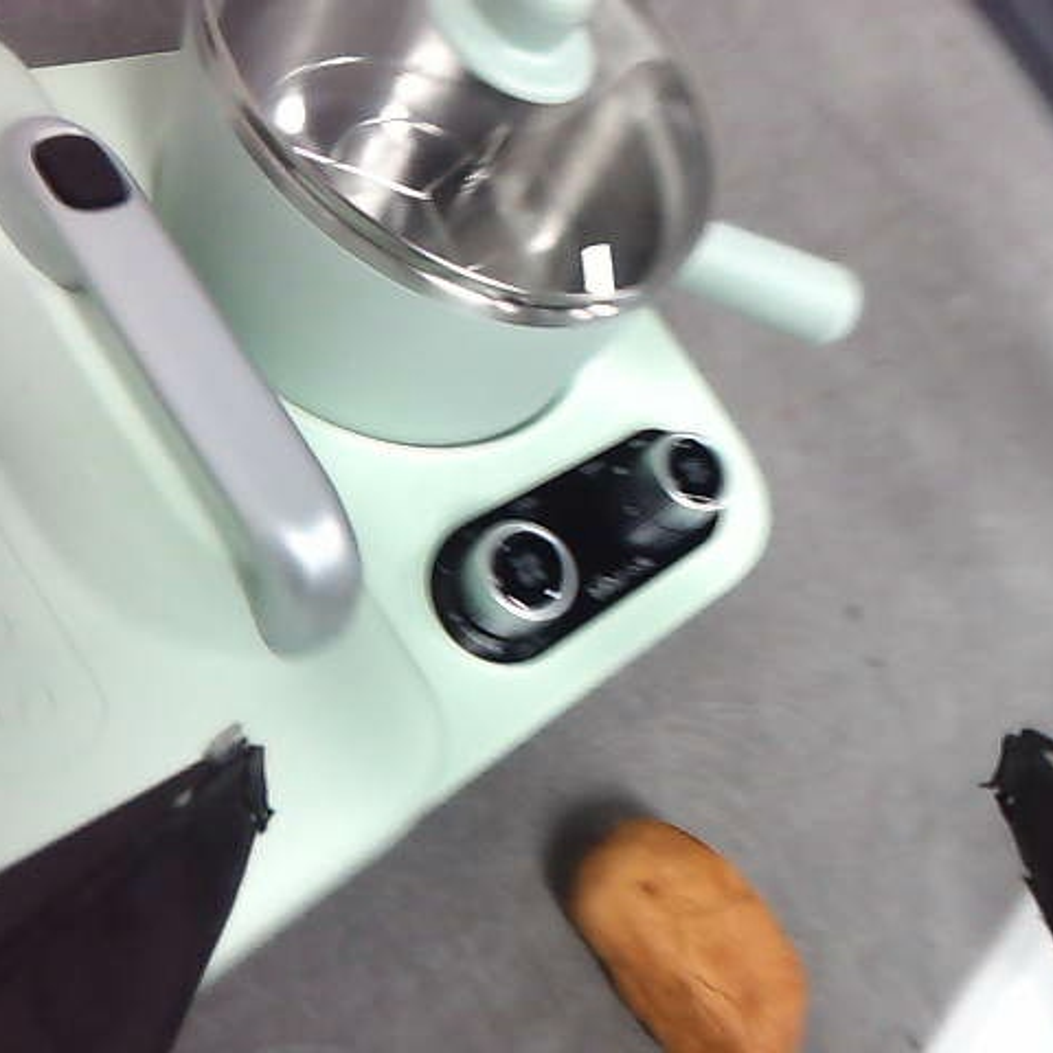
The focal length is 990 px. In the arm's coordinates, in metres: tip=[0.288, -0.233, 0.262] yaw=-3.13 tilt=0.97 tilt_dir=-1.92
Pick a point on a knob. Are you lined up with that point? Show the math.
Knob: at (518, 569)
Going straight down, the gripper lands at: (287, 975)
Offset right in the image ≈ 0.038 m
Offset up in the image ≈ 0.111 m
Image right, in the arm's axes = (cos(yaw), sin(yaw)) = (cos(-3.13), sin(-3.13)) = (-1.000, -0.012)
Image up, in the arm's axes = (-sin(yaw), cos(yaw)) = (0.012, -1.000)
Move = offset right * image right + offset up * image up = 0.038 * (-1.000, -0.012) + 0.111 * (0.012, -1.000) = (-0.037, -0.111) m
Target = tip + move = (0.288, -0.233) + (-0.037, -0.111) = (0.251, -0.344) m
Distance to move = sqrt((-0.037)^2 + (-0.111)^2) = 0.117 m
Lined up (within 0.02 m)? 0.117 >= 0.02, so no
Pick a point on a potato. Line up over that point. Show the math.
Potato: at (689, 942)
Going straight down, the gripper lands at: (287, 975)
Offset right in the image ≈ 0.118 m
Offset up in the image ≈ 0.011 m
Image right, in the arm's axes = (cos(yaw), sin(yaw)) = (cos(-3.13), sin(-3.13)) = (-1.000, -0.012)
Image up, in the arm's axes = (-sin(yaw), cos(yaw)) = (0.012, -1.000)
Move = offset right * image right + offset up * image up = 0.118 * (-1.000, -0.012) + 0.011 * (0.012, -1.000) = (-0.118, -0.012) m
Target = tip + move = (0.288, -0.233) + (-0.118, -0.012) = (0.170, -0.245) m
Distance to move = sqrt((-0.118)^2 + (-0.012)^2) = 0.119 m
Lined up already (within 0.02 m)? 0.119 >= 0.02, so no
